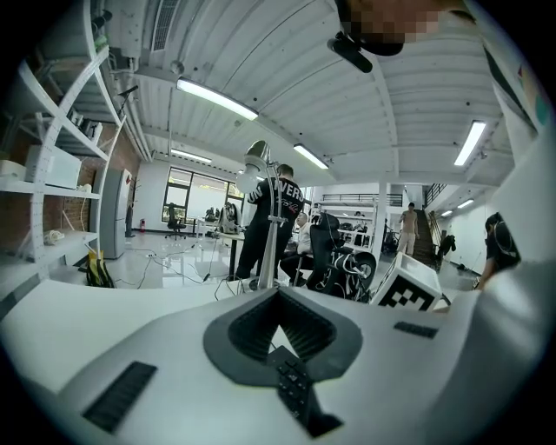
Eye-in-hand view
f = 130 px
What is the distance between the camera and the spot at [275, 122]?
Roughly 226.6 centimeters.
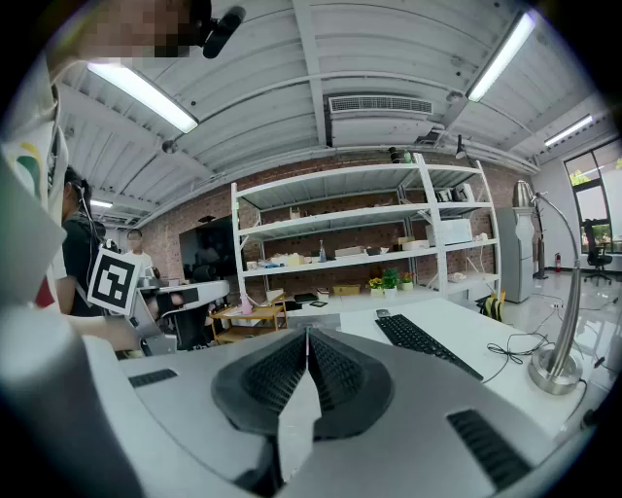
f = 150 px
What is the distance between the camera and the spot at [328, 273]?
Roughly 193.3 centimeters.
